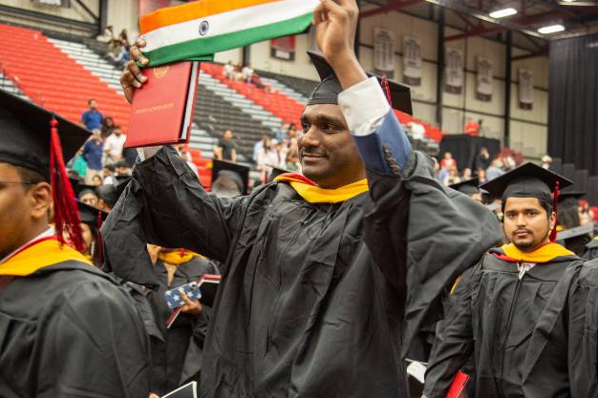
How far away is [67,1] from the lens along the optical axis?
20.4m

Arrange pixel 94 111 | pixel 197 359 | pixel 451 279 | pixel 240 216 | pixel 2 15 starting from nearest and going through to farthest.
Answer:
pixel 451 279 → pixel 240 216 → pixel 197 359 → pixel 94 111 → pixel 2 15

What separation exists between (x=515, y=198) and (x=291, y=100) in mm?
19411

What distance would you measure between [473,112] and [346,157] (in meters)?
30.1

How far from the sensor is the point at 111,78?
1925 cm

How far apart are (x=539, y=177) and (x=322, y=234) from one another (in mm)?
2495

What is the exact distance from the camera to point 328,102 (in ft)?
7.76

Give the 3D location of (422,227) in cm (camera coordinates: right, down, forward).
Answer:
(31, 7, 182)

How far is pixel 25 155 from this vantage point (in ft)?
6.13

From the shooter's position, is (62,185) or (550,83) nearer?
(62,185)

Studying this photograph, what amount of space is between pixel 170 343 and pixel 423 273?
3163 millimetres

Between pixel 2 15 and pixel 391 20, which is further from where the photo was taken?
pixel 391 20

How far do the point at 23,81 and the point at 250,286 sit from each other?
1549cm

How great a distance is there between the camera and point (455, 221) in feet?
5.94

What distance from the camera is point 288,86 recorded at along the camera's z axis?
24.7m

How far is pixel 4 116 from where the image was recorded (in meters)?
1.90

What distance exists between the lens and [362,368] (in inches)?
84.7

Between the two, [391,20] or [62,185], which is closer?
[62,185]

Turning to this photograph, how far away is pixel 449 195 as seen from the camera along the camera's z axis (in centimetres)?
193

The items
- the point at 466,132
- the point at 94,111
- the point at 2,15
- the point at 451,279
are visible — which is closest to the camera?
the point at 451,279

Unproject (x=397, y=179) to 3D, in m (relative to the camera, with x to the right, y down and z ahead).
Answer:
(0.26, -0.05, 1.87)

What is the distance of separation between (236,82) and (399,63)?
8645 mm

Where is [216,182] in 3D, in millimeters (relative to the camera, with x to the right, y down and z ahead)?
(-661, -130, 5801)
